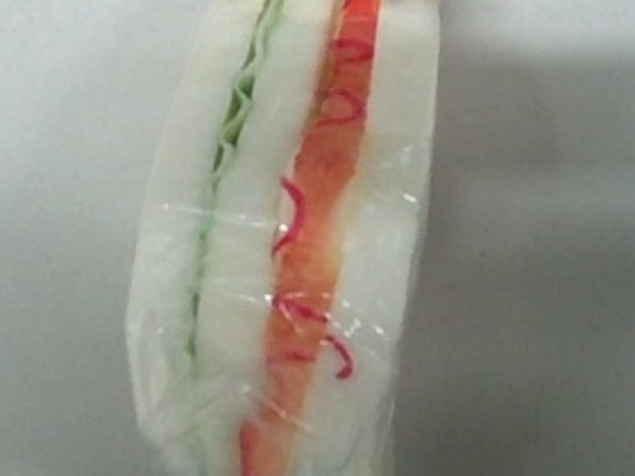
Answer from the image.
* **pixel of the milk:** milk not found
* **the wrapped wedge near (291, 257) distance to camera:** 0.14 meters
